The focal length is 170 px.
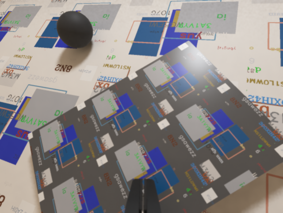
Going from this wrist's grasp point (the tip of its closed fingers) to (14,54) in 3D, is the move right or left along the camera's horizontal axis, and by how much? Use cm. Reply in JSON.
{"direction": "left", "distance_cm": 22.5}

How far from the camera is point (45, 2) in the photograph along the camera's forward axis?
1.132 ft

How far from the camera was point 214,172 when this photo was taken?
0.13 metres

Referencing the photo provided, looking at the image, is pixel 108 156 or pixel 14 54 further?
pixel 14 54

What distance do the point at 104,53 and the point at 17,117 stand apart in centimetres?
15.1

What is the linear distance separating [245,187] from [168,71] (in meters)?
0.13

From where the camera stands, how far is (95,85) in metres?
0.23

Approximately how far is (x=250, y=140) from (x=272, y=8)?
19.1 cm

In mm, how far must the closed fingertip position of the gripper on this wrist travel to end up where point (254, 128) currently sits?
102

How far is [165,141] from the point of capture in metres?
0.15

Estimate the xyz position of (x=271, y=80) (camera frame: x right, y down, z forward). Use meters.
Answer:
(0.138, -0.027, 0.176)

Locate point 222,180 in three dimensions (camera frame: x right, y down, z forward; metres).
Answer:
(0.063, 0.058, 0.129)

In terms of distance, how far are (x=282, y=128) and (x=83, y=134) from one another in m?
0.19

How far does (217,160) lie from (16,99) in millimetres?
277

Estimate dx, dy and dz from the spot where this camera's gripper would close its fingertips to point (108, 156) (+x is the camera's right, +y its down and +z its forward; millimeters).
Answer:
(-33, -6, 39)

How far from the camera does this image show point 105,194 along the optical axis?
0.14 meters

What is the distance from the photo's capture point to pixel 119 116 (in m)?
0.17

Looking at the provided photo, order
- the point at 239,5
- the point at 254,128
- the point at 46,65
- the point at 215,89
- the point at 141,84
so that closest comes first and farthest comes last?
the point at 254,128, the point at 215,89, the point at 141,84, the point at 239,5, the point at 46,65

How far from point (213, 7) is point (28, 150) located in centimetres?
31.3

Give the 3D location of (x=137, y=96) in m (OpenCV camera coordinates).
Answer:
(-0.004, -0.010, 0.177)

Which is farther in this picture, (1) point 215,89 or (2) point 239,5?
(2) point 239,5

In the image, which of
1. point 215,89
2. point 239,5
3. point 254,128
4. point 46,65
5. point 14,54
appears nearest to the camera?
point 254,128

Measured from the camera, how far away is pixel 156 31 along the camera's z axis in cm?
24.2

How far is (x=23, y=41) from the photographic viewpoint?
0.999 ft

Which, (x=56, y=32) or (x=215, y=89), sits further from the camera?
(x=56, y=32)

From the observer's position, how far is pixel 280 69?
179mm
